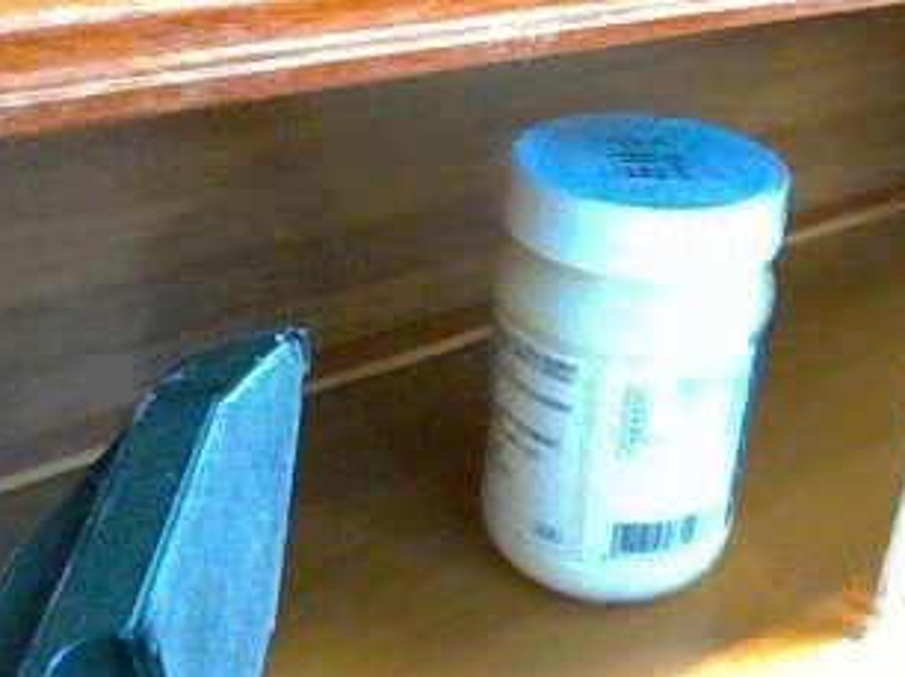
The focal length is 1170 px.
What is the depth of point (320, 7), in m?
0.176
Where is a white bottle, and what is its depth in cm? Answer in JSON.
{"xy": [634, 291], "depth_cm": 26.5}
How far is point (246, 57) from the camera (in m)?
0.171
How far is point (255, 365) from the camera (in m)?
0.098
